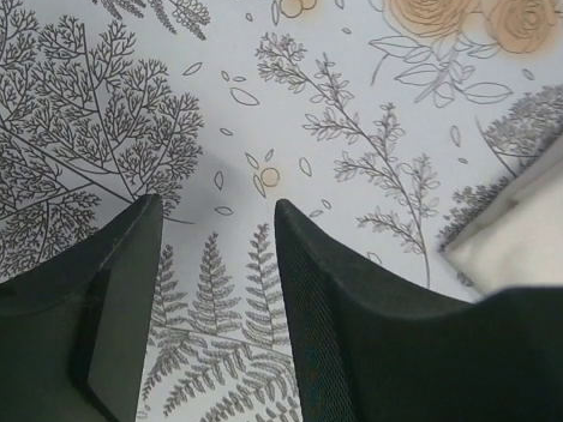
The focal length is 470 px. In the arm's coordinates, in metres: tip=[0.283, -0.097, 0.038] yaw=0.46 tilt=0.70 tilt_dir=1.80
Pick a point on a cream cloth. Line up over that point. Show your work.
Cream cloth: pixel (544, 234)
Spot straight below the gripper: (201, 186)
Offset right in the image ≈ 0.150 m
Offset up in the image ≈ -0.029 m
Image right, in the arm's axes = (cos(yaw), sin(yaw)) = (cos(0.46), sin(0.46)) = (0.896, 0.444)
Image up, in the arm's axes = (-sin(yaw), cos(yaw)) = (-0.444, 0.896)
Move = offset right · image right + offset up · image up = 0.150 · (0.896, 0.444) + (-0.029) · (-0.444, 0.896) = (0.147, 0.041) m
Target = tip + move = (0.283, -0.097) + (0.147, 0.041) = (0.430, -0.056) m
Distance to move = √(0.147² + 0.041²) = 0.153 m
Lined up already (within 0.02 m)? 0.153 ≥ 0.02, so no
